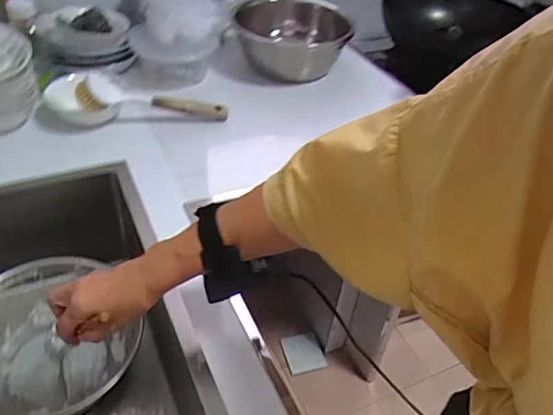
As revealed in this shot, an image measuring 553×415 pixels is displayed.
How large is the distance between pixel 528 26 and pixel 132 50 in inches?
33.36

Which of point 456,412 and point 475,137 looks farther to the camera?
point 456,412

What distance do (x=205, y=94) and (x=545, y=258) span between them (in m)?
0.78

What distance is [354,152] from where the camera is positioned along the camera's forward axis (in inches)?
15.01

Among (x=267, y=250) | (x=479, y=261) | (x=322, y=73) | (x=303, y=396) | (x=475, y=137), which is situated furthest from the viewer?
(x=303, y=396)

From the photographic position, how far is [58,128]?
33.62 inches

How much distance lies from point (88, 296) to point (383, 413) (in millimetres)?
1175

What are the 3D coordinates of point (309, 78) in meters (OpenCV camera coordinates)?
(0.070, -0.269, 1.044)

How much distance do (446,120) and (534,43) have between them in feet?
0.23

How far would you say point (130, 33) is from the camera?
989 mm

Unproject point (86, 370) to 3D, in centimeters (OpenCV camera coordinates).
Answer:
(-27.4, 23.4, 71.9)

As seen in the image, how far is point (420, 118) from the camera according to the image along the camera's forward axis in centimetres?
34.3

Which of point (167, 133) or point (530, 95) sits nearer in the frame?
point (530, 95)

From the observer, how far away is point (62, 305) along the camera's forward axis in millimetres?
519

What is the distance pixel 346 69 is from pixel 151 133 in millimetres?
437

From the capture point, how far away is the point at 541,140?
0.925ft

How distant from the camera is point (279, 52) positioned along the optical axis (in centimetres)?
98.3

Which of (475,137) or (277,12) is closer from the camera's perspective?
(475,137)

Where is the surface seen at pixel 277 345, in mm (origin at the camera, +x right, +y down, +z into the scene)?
(2, 424, 1531)

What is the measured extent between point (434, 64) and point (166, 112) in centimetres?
71.7

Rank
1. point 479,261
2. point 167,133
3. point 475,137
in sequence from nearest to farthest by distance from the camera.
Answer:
1. point 475,137
2. point 479,261
3. point 167,133

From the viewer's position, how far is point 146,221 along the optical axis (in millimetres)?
855

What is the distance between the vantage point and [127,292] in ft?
1.59
